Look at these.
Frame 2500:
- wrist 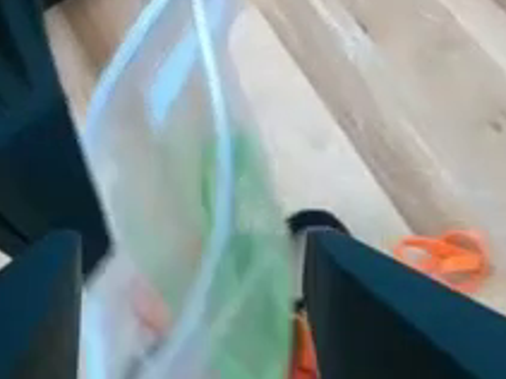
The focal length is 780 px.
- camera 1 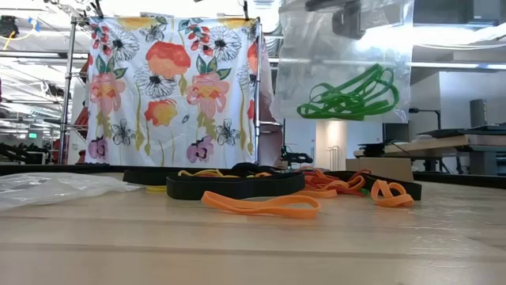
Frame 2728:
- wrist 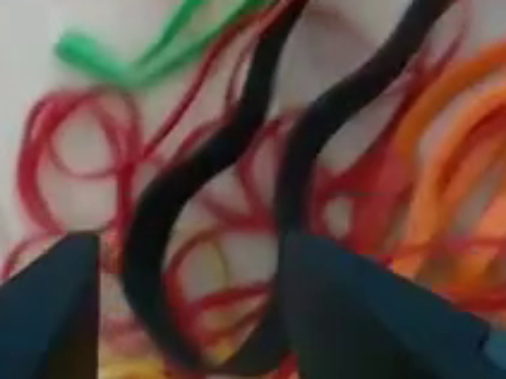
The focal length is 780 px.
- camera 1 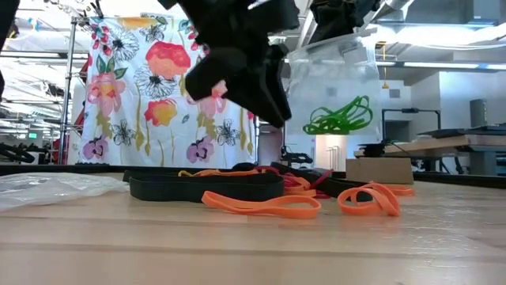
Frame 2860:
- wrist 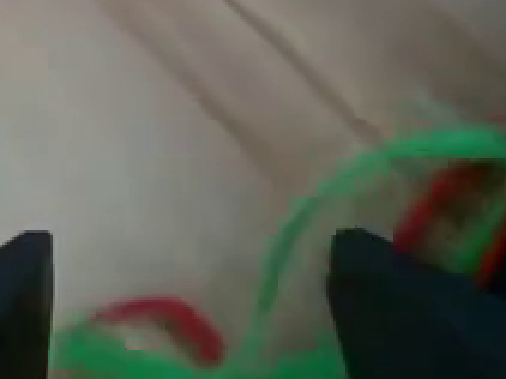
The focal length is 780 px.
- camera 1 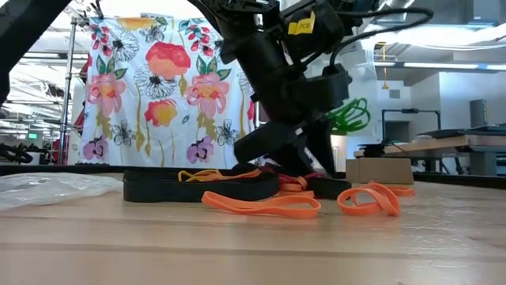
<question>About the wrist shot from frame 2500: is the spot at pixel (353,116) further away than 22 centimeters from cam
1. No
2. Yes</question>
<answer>2. Yes</answer>
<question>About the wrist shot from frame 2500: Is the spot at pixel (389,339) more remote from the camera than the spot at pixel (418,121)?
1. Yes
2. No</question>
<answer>2. No</answer>
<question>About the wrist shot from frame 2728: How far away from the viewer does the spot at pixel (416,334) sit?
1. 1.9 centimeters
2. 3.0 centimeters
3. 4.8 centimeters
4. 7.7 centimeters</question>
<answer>4. 7.7 centimeters</answer>
